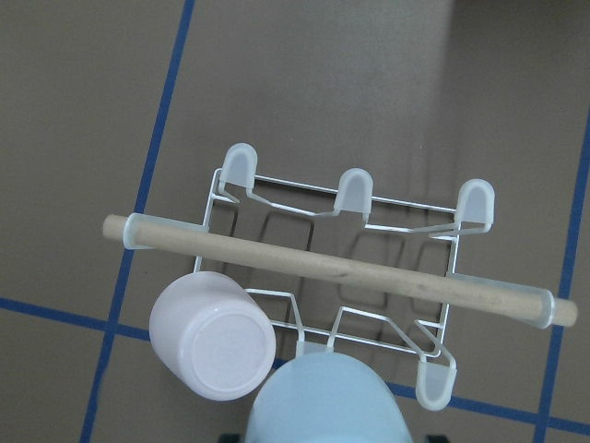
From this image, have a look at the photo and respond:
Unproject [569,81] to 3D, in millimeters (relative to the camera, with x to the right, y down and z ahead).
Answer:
(257, -130, 399)

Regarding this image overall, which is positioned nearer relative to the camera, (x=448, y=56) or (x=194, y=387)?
(x=194, y=387)

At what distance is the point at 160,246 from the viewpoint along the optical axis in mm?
232

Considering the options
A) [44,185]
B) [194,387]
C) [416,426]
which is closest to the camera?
[194,387]

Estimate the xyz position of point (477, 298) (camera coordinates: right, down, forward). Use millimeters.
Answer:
(93, 40, 217)

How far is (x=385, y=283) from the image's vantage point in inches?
8.74

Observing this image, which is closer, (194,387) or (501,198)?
(194,387)

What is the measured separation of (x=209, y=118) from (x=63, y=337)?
248 mm

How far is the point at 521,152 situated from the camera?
39.6 centimetres

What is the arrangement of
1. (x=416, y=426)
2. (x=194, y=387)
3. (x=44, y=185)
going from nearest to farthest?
1. (x=194, y=387)
2. (x=416, y=426)
3. (x=44, y=185)

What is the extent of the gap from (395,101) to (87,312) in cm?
35.1

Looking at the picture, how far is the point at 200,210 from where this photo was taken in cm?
40.3

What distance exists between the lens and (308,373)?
6.42 inches

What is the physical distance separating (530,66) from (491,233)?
16.3cm

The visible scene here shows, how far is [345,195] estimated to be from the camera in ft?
0.798

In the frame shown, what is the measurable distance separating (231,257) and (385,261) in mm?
204

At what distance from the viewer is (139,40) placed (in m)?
0.417

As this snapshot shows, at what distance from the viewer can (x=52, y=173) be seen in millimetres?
411

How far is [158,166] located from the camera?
40.7 cm

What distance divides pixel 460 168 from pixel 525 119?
3.03 inches

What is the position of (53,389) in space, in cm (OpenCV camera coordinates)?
(-22.6, 15.8, 39.6)

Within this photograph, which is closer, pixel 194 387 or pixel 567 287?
pixel 194 387

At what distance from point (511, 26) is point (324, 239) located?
0.270 meters
